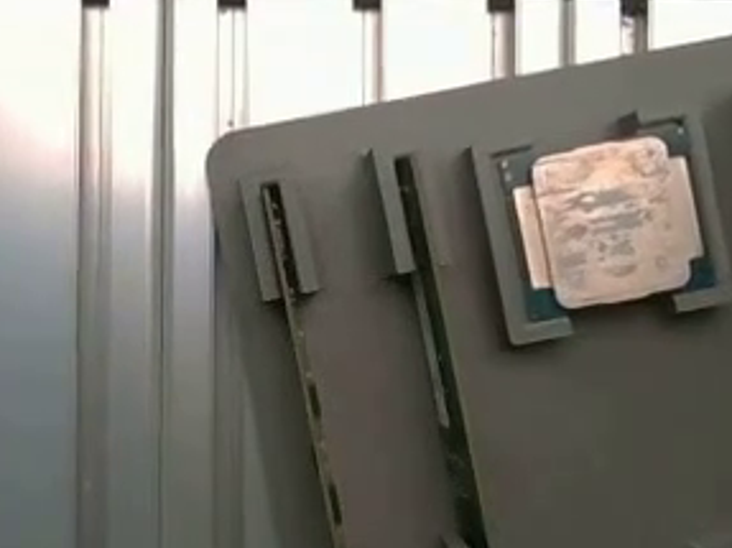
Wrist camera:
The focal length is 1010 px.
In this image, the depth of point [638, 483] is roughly 29 centimetres.
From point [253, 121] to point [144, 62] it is 4 centimetres.
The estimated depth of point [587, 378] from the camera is 29 centimetres.
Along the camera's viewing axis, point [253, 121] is 29 centimetres out.
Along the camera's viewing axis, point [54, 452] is 29 centimetres out.
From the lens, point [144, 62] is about 29 centimetres away.
